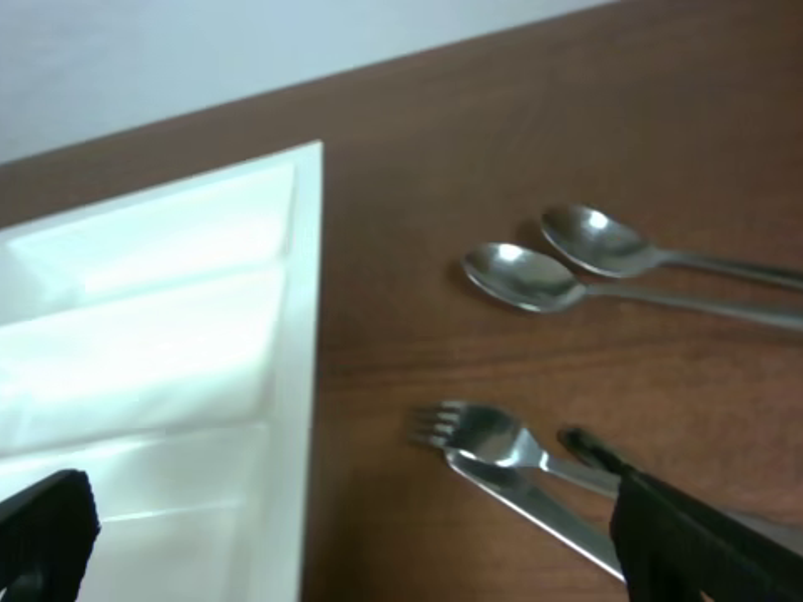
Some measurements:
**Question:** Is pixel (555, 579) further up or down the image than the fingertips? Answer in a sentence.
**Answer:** Pixel (555, 579) is further down in the image.

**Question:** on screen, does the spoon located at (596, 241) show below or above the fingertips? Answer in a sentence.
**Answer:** In the image, the spoon located at (596, 241) is above the fingertips.

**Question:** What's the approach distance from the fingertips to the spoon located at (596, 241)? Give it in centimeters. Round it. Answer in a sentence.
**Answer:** The gripper's remaining advance to be level with the spoon located at (596, 241) is 22 centimeters.

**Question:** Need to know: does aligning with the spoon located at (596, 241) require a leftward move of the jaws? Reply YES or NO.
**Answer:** NO

